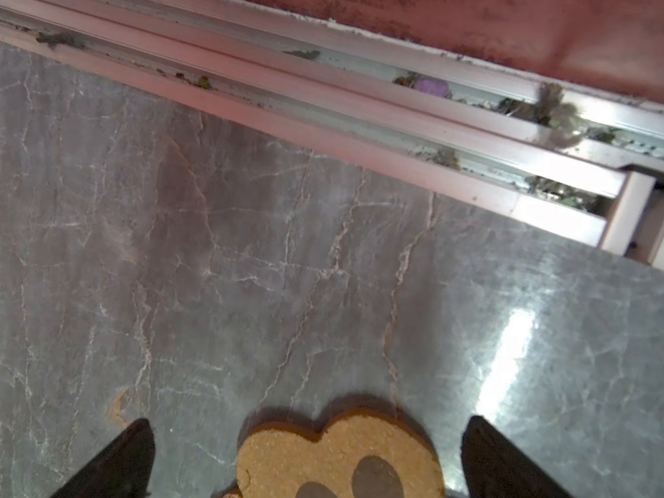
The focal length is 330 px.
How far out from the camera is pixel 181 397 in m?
0.147

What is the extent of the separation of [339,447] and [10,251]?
0.616 feet

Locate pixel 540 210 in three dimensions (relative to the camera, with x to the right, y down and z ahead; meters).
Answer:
(0.077, -0.013, 0.131)

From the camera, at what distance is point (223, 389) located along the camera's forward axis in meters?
0.144

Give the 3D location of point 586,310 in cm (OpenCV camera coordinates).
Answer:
(9.0, 2.1, 12.6)

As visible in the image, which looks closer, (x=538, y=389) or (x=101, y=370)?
(x=538, y=389)

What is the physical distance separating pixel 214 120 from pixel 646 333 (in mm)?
182

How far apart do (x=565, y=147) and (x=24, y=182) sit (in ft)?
0.816

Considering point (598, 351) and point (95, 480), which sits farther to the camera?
point (598, 351)

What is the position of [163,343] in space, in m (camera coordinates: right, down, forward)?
(-0.079, 0.041, 0.148)

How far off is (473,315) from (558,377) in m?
0.035

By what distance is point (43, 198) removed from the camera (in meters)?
0.155

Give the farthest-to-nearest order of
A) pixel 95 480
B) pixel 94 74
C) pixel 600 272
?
pixel 94 74, pixel 600 272, pixel 95 480

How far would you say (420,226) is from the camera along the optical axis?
133 mm

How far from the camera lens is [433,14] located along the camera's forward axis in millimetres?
149

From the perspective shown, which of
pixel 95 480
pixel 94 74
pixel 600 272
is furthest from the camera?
pixel 94 74

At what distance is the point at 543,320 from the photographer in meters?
0.128

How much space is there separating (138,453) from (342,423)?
75 mm

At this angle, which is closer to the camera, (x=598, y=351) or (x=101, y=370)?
(x=598, y=351)

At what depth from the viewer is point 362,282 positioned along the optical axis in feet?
0.447

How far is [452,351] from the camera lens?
0.433ft

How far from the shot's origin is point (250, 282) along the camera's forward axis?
0.466 feet

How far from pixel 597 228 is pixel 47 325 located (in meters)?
0.246
